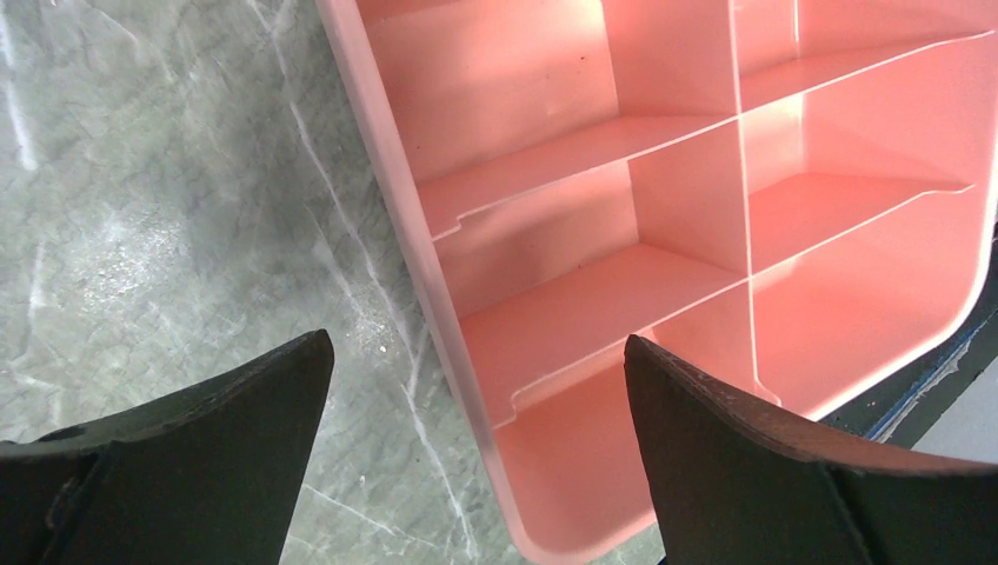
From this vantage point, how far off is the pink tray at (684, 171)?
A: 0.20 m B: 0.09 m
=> A
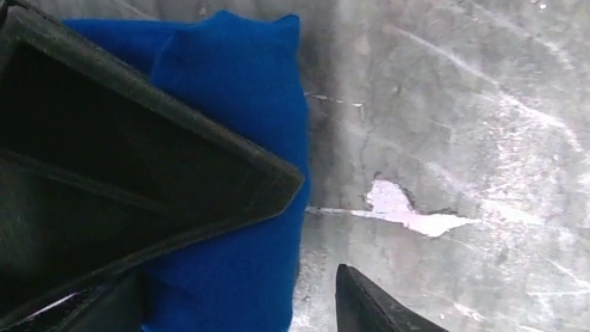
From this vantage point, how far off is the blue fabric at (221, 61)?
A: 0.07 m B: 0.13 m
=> B
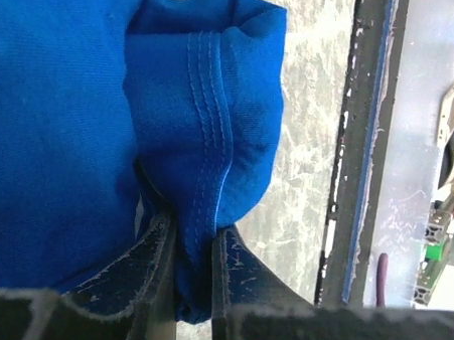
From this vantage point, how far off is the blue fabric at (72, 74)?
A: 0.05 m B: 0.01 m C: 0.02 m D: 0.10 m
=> D
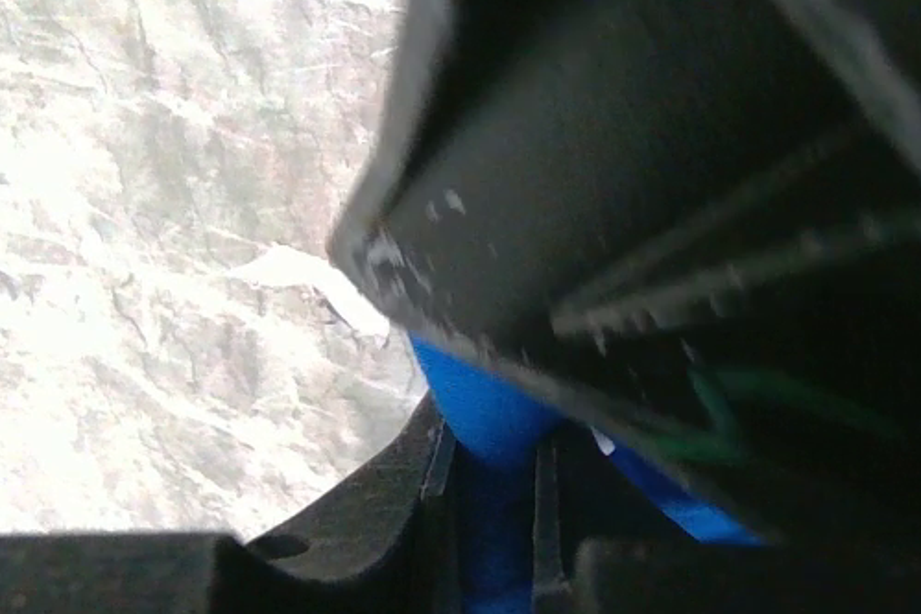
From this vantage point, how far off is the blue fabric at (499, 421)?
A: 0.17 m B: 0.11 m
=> B
